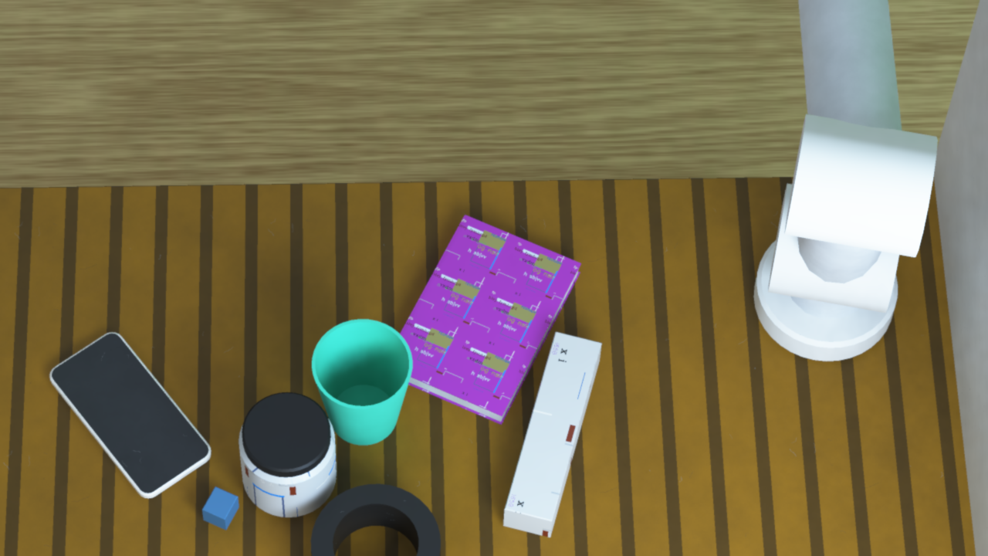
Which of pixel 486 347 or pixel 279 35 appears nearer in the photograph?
pixel 486 347

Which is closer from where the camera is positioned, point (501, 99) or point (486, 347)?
point (486, 347)

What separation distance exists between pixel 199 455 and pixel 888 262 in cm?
64.6

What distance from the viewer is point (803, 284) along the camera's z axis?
2.859m

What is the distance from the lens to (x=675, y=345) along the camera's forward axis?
2.952 meters

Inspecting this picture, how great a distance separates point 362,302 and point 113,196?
0.263 m

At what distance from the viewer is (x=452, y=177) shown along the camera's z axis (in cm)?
385.2

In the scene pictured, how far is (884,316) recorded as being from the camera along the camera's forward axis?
293.2 centimetres

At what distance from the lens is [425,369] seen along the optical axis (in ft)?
9.556

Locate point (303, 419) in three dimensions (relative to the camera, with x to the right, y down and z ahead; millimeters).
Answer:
(-168, 125, 2798)

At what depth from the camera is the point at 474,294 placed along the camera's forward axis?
2951mm

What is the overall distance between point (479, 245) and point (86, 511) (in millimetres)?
444

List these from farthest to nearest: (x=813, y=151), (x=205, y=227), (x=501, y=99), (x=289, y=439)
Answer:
(x=501, y=99) → (x=205, y=227) → (x=289, y=439) → (x=813, y=151)

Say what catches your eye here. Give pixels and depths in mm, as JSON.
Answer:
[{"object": "phone", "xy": [130, 415], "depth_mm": 2894}, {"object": "cup", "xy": [362, 378], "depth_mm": 2912}]

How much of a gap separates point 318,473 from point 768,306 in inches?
17.93

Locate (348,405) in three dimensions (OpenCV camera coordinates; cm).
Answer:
(-12.8, 11.2, 280.0)

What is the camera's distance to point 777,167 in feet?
12.697

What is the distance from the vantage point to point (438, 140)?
12.716 ft
